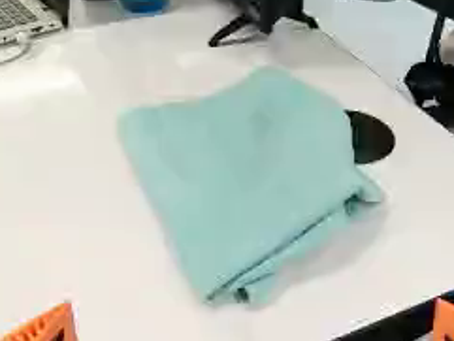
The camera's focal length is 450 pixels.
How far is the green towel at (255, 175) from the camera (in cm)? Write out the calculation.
Real size ≈ 17.4 cm
Opposite edges: (163, 221), (349, 130)
Size in pixels = √((349 − 163)² + (221 − 130)²) = 207 px
Distance = focal length × real size ÷ size in pixels = 450 × 17.4 ÷ 207 = 37.8 cm
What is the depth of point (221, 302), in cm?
29.5
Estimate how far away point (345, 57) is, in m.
0.561
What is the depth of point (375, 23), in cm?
231.1
